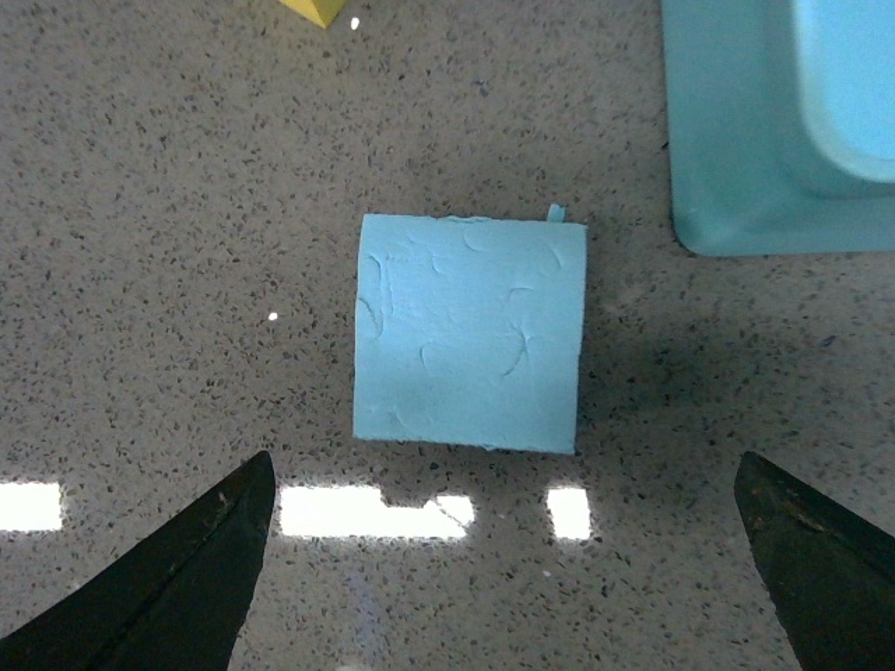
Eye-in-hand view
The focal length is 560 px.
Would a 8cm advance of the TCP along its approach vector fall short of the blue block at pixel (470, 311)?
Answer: No.
